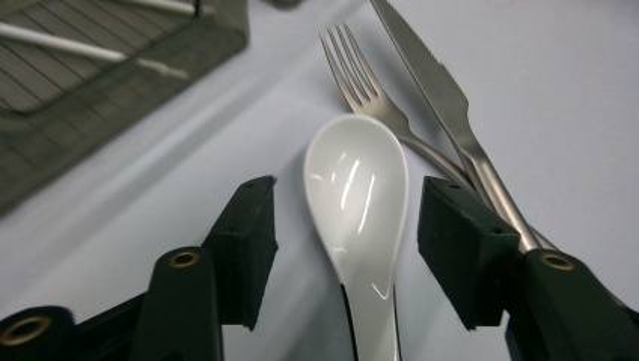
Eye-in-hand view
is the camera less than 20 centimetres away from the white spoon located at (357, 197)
yes
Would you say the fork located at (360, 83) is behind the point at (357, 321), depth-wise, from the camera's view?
yes
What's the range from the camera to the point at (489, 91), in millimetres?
185 millimetres
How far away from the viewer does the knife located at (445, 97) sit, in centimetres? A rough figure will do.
16 centimetres
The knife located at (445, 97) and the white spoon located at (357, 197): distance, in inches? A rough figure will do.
3 inches
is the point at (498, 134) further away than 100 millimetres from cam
yes
